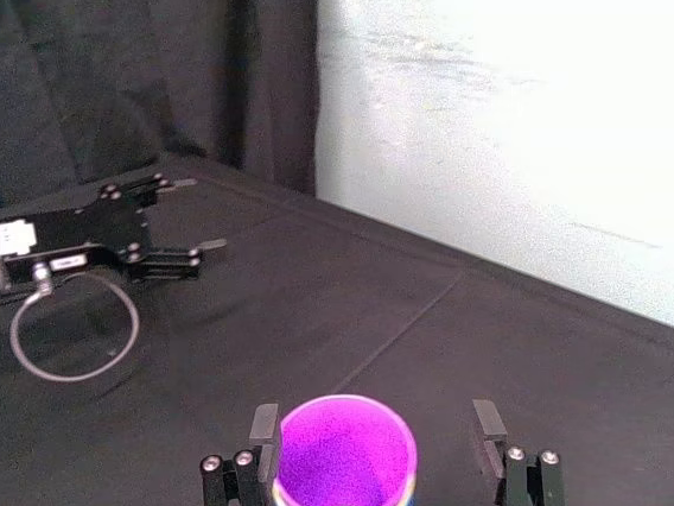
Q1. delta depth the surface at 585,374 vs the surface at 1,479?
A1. Approx. 6.9 cm.

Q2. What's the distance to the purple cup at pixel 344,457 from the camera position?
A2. Approx. 24.2 cm.

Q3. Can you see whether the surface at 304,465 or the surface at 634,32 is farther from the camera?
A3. The surface at 634,32.

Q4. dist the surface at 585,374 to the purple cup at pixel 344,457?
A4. Approx. 24.3 cm.

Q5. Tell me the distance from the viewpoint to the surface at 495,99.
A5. Approx. 72.9 cm.

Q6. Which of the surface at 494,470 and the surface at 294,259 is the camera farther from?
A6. The surface at 294,259.

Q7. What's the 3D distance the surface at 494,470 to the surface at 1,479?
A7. Approx. 32.9 cm.

